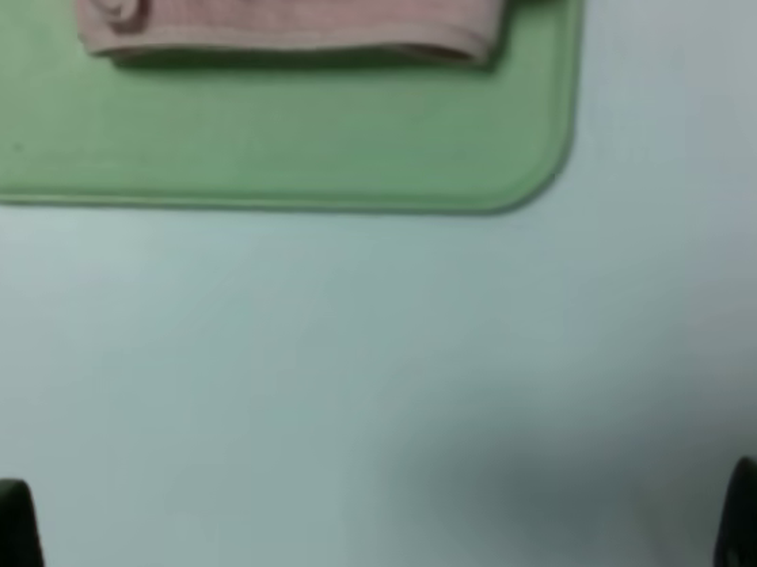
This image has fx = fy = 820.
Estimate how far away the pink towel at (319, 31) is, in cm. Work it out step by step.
True size ≈ 15.6 cm
Opposite edges: (80, 31), (498, 31)
Size in pixels = 498 - 80 = 418 px
Distance from the camera = focal length × true size / size in pixels = 820 × 15.6 / 418 = 30.6 cm
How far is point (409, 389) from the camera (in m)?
0.35
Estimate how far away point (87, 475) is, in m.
0.36
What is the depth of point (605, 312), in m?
0.34
